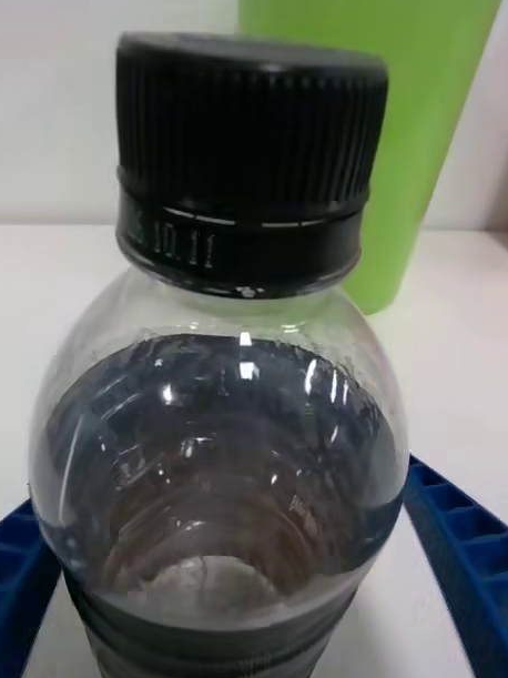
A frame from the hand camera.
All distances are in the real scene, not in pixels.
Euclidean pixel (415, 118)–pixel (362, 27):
5.6 cm
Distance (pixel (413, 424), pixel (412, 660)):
12.1 cm
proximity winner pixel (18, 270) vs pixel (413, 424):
pixel (413, 424)
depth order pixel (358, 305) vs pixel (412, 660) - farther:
pixel (358, 305)
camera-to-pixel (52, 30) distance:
33.3 cm
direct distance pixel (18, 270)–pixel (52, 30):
18.5 cm
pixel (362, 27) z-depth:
21.5 cm
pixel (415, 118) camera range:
24.5 cm
